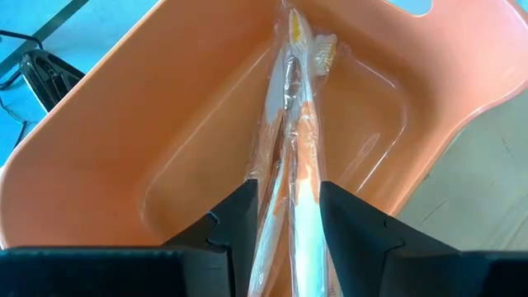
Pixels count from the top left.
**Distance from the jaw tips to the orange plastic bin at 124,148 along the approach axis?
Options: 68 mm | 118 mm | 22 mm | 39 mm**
39 mm

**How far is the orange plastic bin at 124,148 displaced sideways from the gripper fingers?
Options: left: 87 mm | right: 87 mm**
left: 87 mm

